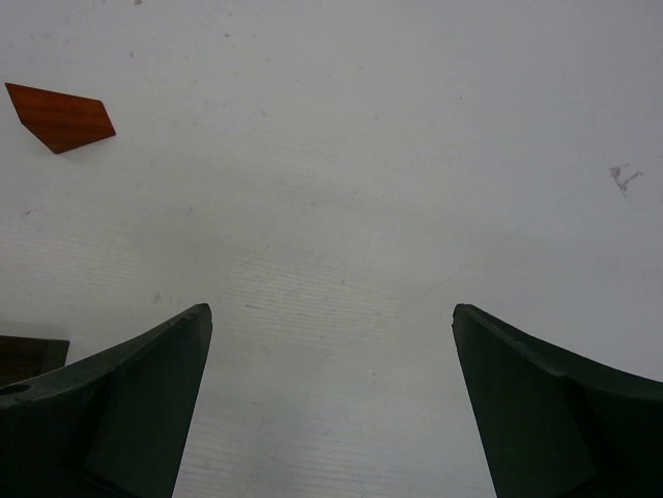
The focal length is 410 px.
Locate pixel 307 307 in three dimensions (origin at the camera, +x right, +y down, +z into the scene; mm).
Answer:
(-23, 36, 284)

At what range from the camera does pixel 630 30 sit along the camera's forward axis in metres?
0.41

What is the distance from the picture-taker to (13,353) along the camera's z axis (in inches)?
9.05

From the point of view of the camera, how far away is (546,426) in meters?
0.09

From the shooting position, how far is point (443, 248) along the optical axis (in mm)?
314

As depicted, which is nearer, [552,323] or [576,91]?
[552,323]

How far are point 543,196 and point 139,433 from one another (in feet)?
1.13

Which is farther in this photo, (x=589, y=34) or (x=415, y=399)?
(x=589, y=34)

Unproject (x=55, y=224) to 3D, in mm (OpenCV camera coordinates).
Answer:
(-185, -20, 261)

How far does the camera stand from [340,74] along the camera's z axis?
0.33 m

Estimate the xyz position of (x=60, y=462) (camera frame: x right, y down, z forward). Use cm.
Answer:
(-4.6, 3.4, 6.7)

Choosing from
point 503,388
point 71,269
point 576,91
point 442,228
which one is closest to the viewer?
point 503,388

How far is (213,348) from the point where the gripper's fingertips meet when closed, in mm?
148

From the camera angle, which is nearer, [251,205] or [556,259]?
[251,205]

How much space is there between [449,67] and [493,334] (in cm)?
30.8

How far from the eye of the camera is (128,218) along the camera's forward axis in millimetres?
273

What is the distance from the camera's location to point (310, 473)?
261 millimetres

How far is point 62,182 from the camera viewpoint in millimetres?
268

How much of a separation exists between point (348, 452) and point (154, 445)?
19.4 cm

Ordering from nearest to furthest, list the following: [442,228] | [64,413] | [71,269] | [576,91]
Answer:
[64,413], [71,269], [442,228], [576,91]

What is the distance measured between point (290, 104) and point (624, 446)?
30.4cm

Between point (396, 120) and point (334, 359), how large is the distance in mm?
194

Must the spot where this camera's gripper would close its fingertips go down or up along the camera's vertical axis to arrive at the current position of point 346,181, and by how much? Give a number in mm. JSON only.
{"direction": "up", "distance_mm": 74}

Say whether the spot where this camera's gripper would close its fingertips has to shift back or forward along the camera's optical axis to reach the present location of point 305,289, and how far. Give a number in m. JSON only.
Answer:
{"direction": "forward", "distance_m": 0.137}

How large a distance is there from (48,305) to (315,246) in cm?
17.3

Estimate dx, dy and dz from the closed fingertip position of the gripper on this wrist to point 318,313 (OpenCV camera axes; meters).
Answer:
(-0.013, 0.023, 0.135)

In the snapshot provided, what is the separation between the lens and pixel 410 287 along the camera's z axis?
0.30 metres
